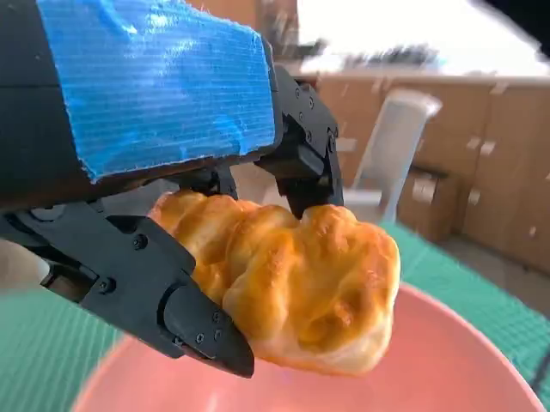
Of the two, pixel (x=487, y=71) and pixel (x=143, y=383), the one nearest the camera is pixel (x=143, y=383).
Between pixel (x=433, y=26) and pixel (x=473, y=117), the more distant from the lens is pixel (x=433, y=26).
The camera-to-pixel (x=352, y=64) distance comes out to 2.6 m.
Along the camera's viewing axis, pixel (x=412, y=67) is 2.1 m out.
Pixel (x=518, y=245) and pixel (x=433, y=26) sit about 1.4 m from each other.
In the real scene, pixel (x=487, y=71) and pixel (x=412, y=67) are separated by 0.6 m, point to point.
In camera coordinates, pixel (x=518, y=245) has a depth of 1.6 m.
